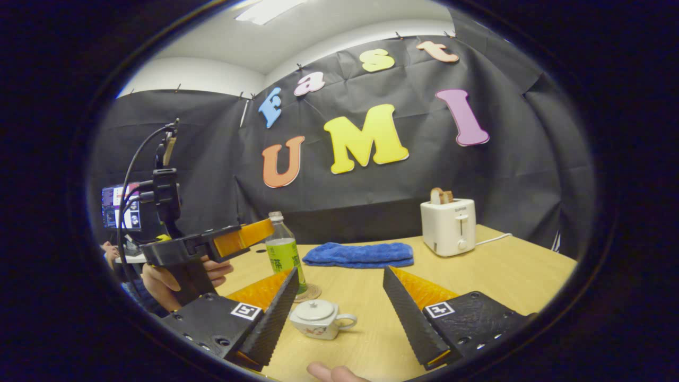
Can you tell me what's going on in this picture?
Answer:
A fisheye view from a gripper shows a wooden table with a small teapot, a bottle, a blue towel and a toaster, in front of a black curtain with colorful letters spelling "Fast UMI".
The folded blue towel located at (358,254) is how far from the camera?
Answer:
The depth of the folded blue towel located at (358,254) is 47.2 centimeters.
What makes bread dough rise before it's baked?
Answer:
Yeast
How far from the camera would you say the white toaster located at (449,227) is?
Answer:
In camera coordinates, the white toaster located at (449,227) has a depth of 37.3 centimeters.
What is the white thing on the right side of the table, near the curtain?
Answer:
A toaster with bread in it
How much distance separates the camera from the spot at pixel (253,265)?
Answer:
From where the picture was taken, the spot at pixel (253,265) is about 51.8 centimeters away.
